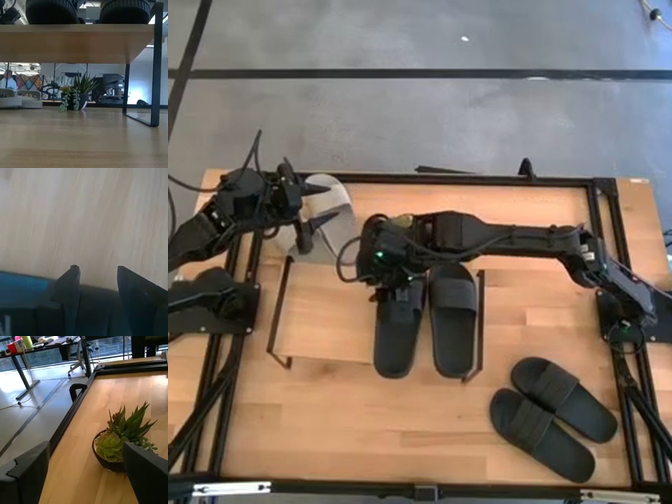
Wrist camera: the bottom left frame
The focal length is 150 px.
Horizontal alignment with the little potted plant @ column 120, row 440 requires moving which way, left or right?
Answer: right
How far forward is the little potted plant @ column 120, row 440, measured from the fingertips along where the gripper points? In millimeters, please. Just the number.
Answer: 170
